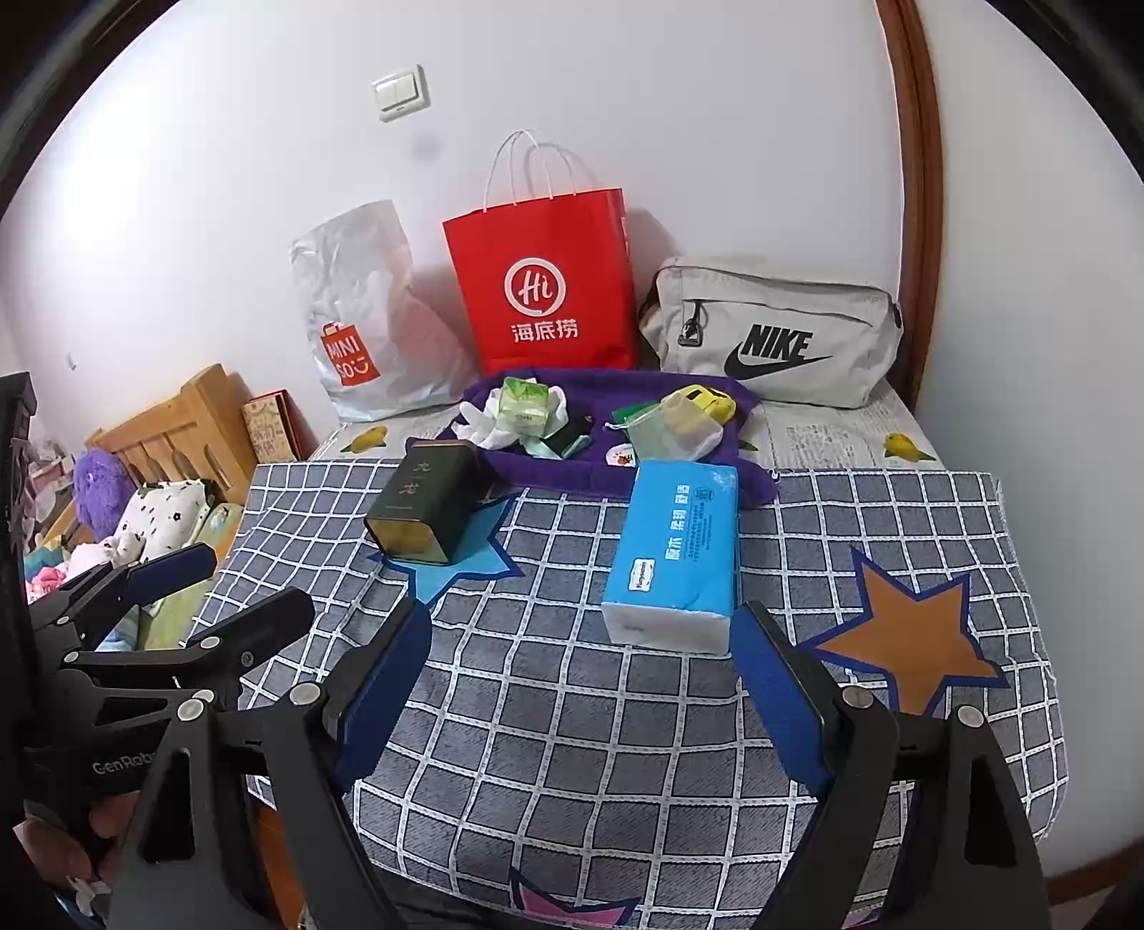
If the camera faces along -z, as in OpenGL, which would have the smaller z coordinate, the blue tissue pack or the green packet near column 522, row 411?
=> The green packet
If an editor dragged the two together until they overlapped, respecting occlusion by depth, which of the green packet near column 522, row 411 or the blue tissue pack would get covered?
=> The green packet
